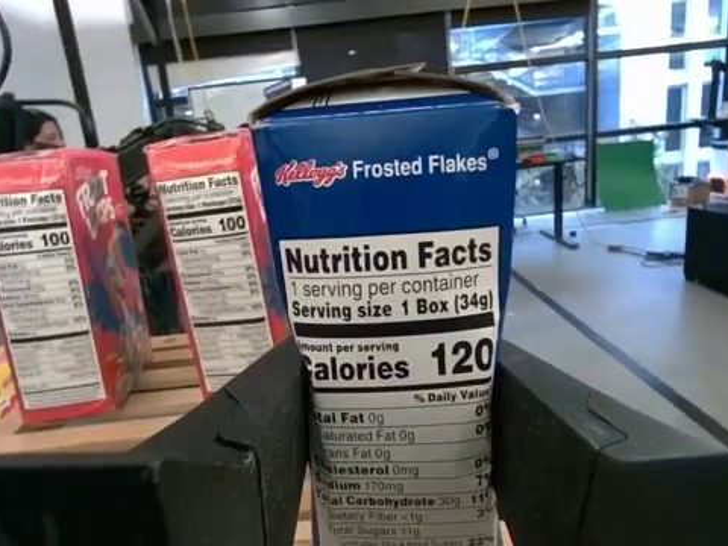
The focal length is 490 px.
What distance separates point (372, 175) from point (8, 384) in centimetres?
49.8

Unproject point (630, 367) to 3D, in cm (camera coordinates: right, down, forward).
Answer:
(119.8, 42.6, 222.2)

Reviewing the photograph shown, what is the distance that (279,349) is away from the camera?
9.2cm

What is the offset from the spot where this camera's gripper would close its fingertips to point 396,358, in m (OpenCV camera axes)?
(-0.003, -0.003, -0.026)

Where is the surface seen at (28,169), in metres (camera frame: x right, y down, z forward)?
(-0.138, -0.043, 0.198)

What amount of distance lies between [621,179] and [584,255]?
131.5 cm

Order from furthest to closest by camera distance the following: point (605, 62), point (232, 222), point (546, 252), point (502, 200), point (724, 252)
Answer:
point (605, 62)
point (546, 252)
point (724, 252)
point (232, 222)
point (502, 200)

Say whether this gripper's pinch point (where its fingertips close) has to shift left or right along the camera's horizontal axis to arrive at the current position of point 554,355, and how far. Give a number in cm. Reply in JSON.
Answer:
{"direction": "right", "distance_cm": 92.0}

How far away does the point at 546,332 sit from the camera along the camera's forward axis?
104.57 inches

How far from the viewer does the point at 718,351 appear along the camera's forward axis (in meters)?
2.272

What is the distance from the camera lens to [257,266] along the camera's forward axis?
0.203 metres

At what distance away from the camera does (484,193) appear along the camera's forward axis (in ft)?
0.250

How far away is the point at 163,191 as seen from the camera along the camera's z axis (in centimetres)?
19.8

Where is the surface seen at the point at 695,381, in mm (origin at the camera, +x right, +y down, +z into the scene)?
(1388, 454, 2066)

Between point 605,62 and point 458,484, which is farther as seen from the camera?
point 605,62

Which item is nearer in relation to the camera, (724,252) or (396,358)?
(396,358)

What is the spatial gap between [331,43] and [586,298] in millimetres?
3120

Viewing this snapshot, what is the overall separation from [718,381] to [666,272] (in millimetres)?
1440

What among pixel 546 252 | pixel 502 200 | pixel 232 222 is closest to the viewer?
pixel 502 200

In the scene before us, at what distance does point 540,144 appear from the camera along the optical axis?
4217 mm

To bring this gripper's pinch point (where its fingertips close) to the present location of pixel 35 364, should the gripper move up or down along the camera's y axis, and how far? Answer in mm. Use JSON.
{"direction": "down", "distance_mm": 23}

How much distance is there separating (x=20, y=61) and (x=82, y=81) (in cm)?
263.6

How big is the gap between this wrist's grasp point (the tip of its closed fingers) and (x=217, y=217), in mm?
119

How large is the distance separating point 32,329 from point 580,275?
3.590 m

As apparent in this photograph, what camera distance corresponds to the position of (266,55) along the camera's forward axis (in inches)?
174.93

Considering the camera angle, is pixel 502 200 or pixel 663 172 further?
pixel 663 172

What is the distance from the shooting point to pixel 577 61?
442.7 cm
